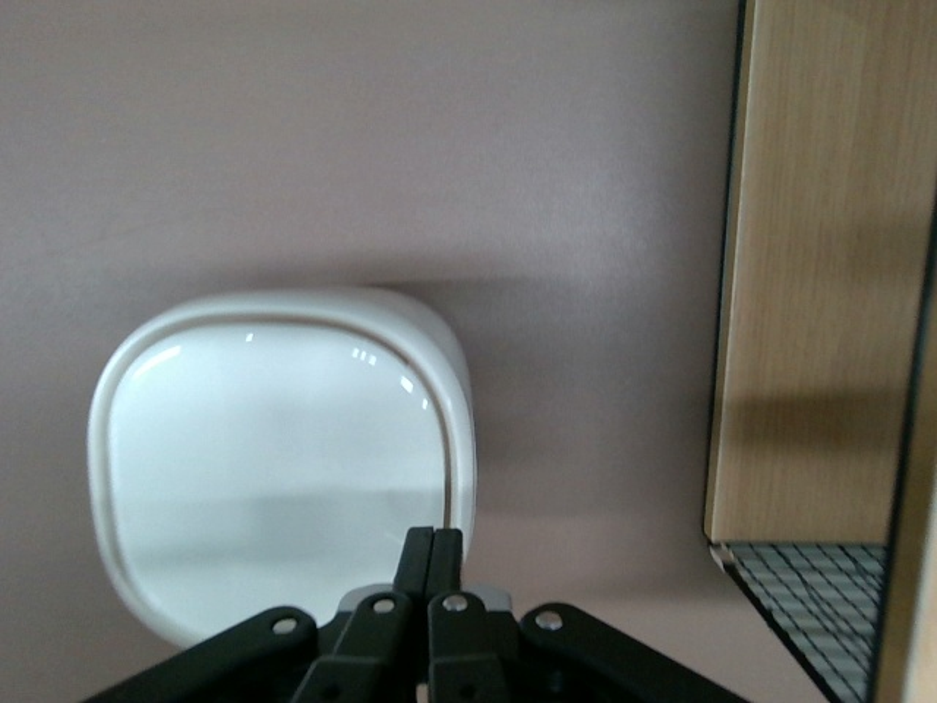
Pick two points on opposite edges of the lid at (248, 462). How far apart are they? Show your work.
Physical size ≈ 13.5 cm
Edge pixels: (90, 492), (473, 420)
Apparent size = √((473 − 90)² + (492 − 420)²) = 390 px
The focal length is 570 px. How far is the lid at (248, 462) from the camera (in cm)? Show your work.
Distance = focal length × physical size / apparent size = 570 × 13.5 / 390 = 19.7 cm
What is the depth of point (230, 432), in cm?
18.9
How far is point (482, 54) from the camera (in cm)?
27.8
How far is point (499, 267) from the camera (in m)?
0.296
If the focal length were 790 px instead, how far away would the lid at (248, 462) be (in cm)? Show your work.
Distance = focal length × physical size / apparent size = 790 × 13.5 / 390 = 27.3 cm
